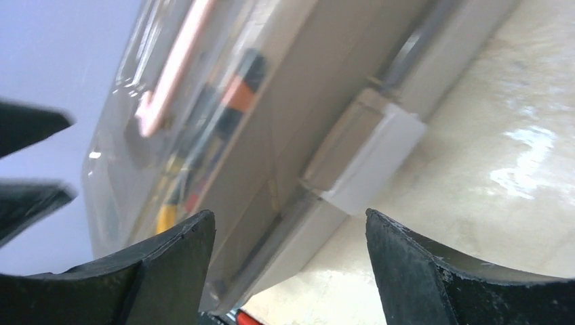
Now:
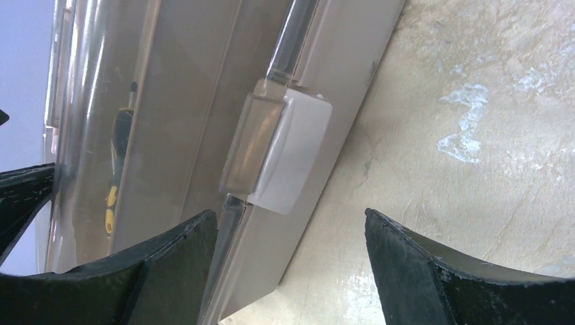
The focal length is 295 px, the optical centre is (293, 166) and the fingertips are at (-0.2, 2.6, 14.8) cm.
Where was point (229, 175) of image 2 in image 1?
[314, 171]
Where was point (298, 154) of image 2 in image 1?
[381, 162]
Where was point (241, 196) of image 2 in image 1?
[317, 191]
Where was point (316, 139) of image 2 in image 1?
[402, 152]
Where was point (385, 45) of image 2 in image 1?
[460, 71]
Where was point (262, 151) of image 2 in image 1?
[349, 154]
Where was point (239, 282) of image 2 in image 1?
[280, 264]
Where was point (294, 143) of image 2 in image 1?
[381, 153]
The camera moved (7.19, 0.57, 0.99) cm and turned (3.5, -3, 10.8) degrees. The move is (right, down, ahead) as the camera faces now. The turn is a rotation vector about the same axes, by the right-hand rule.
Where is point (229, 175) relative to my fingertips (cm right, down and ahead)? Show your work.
Match in image 1: (314, 171)
Lens distortion: small
Corrected for the turn = (314, 171) rotated by (-3.5, 3, -10.8) degrees = (332, 184)
Shift in x = 332 - 229 = 103 px
Pixels from centre = 332 - 293 = 39 px
Depth = (focal length × move right - pixels from centre × move ahead) / shift = (295 × 7.19 - 39 × 0.99) / 103 = (2121.05 - 38.61) / 103 = 2082.44 / 103 = 20.2 cm
Right of the camera = (x - centre x) × depth / focal length = (229 - 293) × 20.2 / 295 = -4.4 cm
Down from the camera = (y - centre y) × depth / focal length = (175 - 166) × 20.2 / 295 = 0.6 cm
Offset = (right, down, depth) - fingertips = (-4.4, 0.6, 20.2) - (-0.2, 2.6, 14.8) = (-4.2, -2.0, 5.4) cm
If I closed now, would that point be between the fingertips? no
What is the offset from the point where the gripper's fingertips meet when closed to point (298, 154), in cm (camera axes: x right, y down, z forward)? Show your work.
Match in image 1: (381, 162)
Lens distortion: small
Corrected for the turn = (381, 162) rotated by (-3.5, 3, -10.8) degrees = (397, 162)
Shift in x = 397 - 298 = 99 px
Pixels from centre = 397 - 293 = 104 px
Depth = (focal length × move right - pixels from centre × move ahead) / shift = (295 × 7.19 - 104 × 0.99) / 99 = (2121.05 - 102.96) / 99 = 2018.09 / 99 = 20.4 cm
Right of the camera = (x - centre x) × depth / focal length = (298 - 293) × 20.4 / 295 = 0.3 cm
Down from the camera = (y - centre y) × depth / focal length = (154 - 166) × 20.4 / 295 = -0.8 cm
Offset = (right, down, depth) - fingertips = (0.3, -0.8, 20.4) - (-0.2, 2.6, 14.8) = (0.5, -3.4, 5.6) cm
If I closed now, would that point be between the fingertips? no
